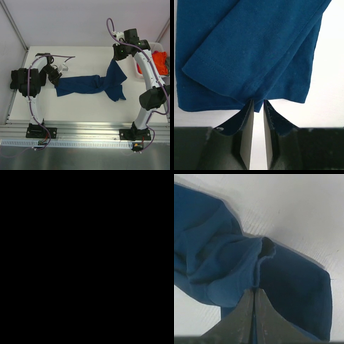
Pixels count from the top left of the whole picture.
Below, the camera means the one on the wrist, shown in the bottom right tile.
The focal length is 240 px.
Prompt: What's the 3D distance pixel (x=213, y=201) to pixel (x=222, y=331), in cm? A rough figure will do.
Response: 32 centimeters

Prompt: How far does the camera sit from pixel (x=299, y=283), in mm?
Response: It's about 379 millimeters away.

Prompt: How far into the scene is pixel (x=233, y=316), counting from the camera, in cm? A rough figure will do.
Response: That's 10 centimeters.

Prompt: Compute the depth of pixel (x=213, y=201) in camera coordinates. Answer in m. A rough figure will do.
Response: The depth is 0.38 meters.

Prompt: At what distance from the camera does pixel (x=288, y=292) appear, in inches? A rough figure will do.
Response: Roughly 15 inches from the viewpoint.

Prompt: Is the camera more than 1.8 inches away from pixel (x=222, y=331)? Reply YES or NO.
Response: YES

